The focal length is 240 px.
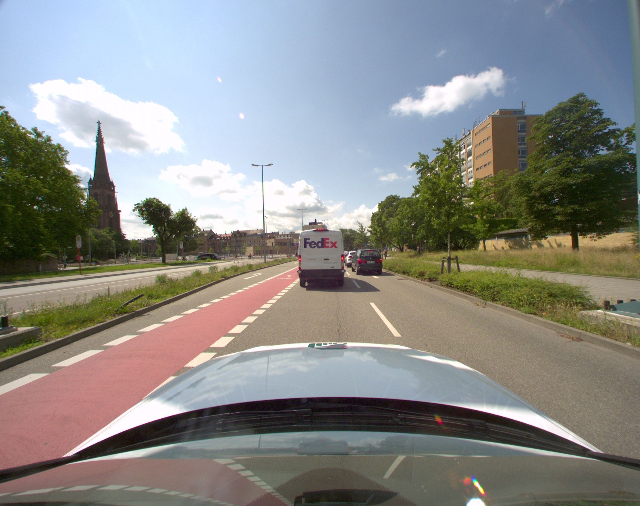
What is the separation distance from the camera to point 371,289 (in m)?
9.92

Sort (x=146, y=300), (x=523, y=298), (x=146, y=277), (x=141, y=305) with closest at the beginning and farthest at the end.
(x=523, y=298)
(x=141, y=305)
(x=146, y=300)
(x=146, y=277)

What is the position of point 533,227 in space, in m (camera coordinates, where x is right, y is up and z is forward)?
(16.62, 1.85, 19.00)

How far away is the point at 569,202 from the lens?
15838 mm

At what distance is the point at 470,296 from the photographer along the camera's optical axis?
739cm

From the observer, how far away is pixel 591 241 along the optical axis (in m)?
23.8

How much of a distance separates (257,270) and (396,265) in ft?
40.8

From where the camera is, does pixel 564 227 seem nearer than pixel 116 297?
No

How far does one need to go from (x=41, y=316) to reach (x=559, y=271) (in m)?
18.5

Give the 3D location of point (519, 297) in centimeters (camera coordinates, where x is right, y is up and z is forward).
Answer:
(468, -109, 575)

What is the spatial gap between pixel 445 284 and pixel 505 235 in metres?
32.6

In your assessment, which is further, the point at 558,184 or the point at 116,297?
the point at 558,184

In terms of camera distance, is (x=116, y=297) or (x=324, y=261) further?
(x=324, y=261)

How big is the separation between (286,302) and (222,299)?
230cm

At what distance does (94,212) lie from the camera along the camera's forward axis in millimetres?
41259

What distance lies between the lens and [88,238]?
39.6 metres

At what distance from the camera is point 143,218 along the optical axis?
37.4 m

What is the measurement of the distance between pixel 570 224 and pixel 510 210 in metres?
4.72

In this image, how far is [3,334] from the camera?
3706 mm

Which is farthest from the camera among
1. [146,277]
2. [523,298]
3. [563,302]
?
[146,277]

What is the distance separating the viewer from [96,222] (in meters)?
41.7

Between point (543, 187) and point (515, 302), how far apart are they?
52.5 feet

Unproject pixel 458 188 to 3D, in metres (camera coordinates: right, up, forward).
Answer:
(5.47, 2.53, 9.78)
